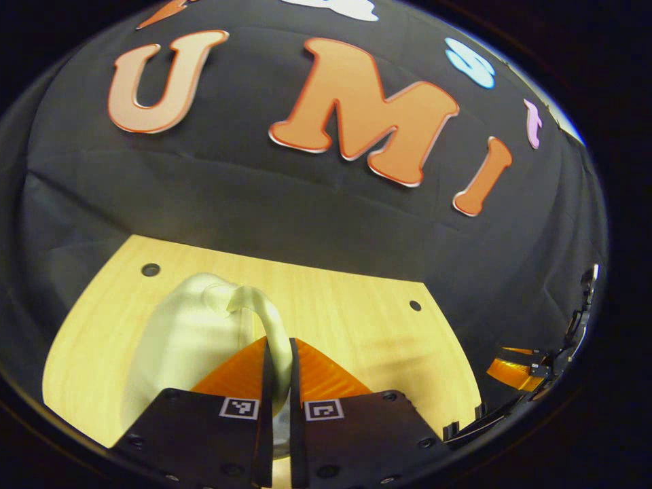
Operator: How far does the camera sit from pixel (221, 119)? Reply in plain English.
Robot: Looking through the camera, pixel (221, 119) is about 27.8cm away.
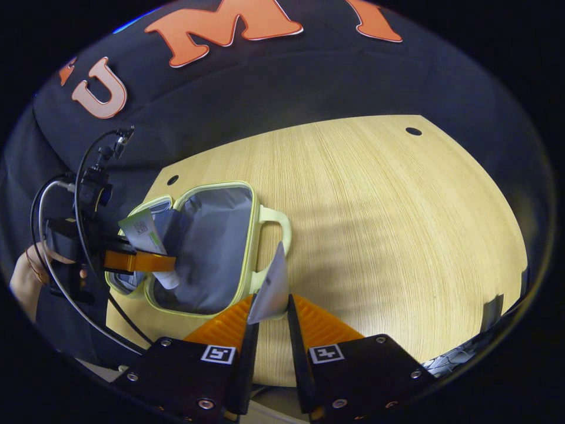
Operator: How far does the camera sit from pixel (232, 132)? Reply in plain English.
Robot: Looking through the camera, pixel (232, 132) is about 59.6cm away.
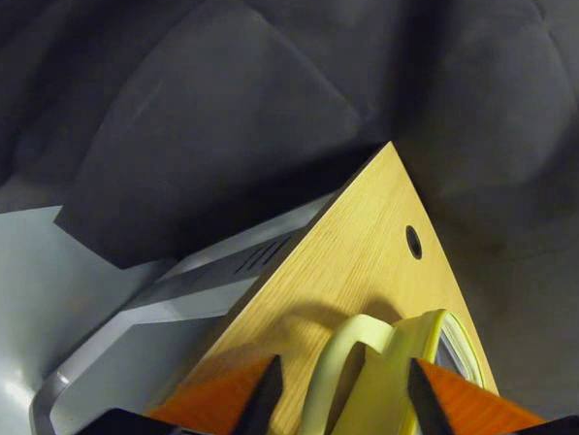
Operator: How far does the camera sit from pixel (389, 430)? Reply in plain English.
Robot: Looking through the camera, pixel (389, 430) is about 12.6cm away.
